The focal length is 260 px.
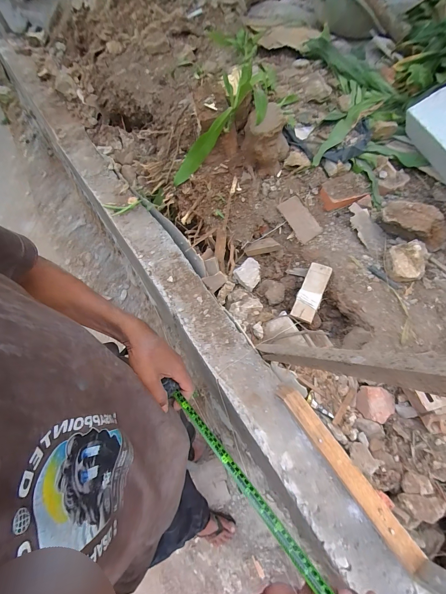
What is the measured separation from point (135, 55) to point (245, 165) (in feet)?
2.351

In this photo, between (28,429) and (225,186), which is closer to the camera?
(28,429)

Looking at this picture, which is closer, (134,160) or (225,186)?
(225,186)

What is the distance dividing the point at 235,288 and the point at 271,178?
0.370 m

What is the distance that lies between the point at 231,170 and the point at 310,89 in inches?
17.40

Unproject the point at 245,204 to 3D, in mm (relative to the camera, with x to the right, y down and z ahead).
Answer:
(72, -293, 830)

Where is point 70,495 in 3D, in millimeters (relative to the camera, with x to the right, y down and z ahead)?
(-118, 154, 202)

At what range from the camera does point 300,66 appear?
0.970m

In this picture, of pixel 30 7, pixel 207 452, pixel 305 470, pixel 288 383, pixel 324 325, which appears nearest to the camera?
pixel 305 470

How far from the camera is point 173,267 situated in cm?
84.4

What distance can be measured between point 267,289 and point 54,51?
1.865 metres

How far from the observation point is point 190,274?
82.6cm

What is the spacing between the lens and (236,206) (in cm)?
83.1

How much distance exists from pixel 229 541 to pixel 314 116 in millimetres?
1579

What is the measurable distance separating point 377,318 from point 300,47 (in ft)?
3.582

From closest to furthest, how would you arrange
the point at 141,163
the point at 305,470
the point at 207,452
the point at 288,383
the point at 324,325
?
1. the point at 305,470
2. the point at 288,383
3. the point at 324,325
4. the point at 141,163
5. the point at 207,452

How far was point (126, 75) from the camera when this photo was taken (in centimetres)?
100.9

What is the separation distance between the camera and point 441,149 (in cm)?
71.8

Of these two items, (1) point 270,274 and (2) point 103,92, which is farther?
(2) point 103,92

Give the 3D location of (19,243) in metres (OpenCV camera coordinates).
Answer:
(-0.236, -0.062, 0.304)

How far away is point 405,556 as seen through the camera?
0.458m

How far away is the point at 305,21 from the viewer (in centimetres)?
111.4

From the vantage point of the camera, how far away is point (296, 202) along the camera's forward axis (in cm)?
80.8
